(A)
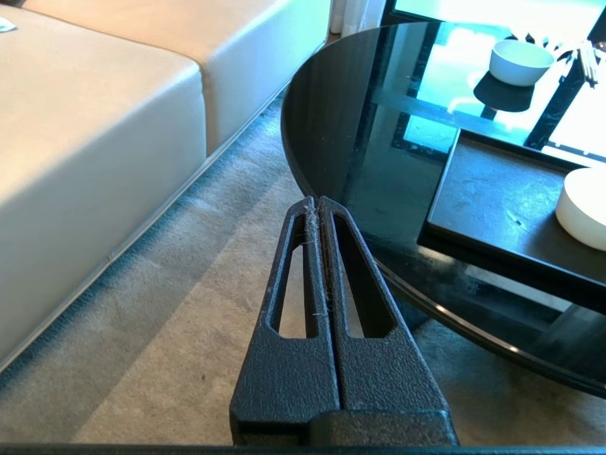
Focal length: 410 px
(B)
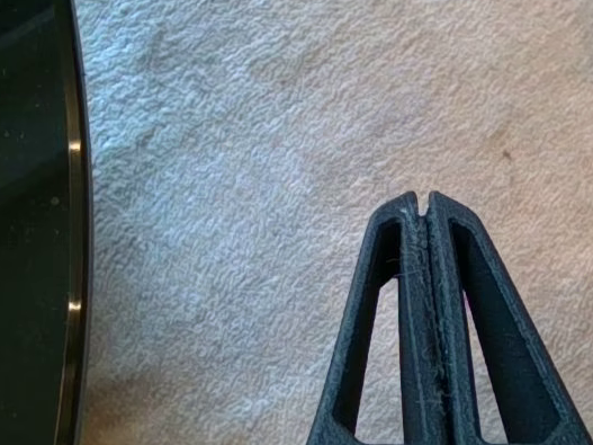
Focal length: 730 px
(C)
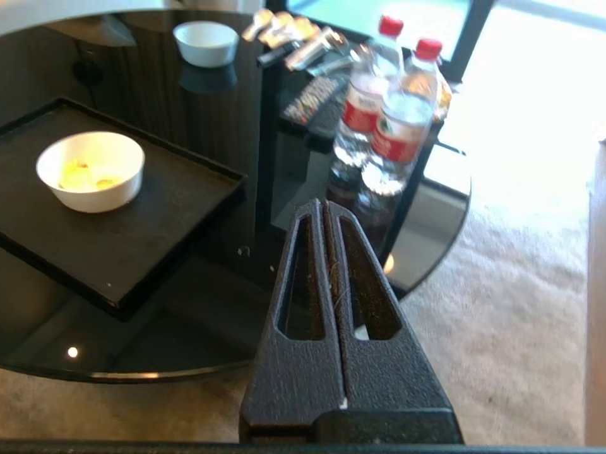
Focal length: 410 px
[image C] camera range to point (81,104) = 24.8 inches
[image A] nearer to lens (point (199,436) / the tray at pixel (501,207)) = the tray at pixel (501,207)
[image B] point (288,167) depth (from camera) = 27.2 inches
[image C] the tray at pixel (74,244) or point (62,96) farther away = point (62,96)
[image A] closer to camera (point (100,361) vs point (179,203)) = point (100,361)
